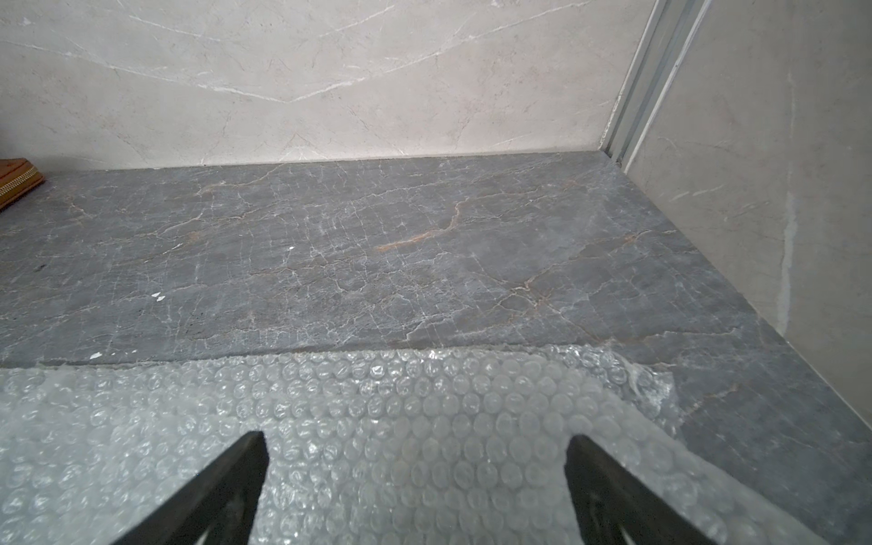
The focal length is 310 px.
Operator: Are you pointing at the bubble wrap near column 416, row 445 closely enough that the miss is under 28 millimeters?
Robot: No.
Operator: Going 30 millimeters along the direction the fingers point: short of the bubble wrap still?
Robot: Yes.
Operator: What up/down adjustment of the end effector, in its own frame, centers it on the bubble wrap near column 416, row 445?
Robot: Down: 67 millimeters.
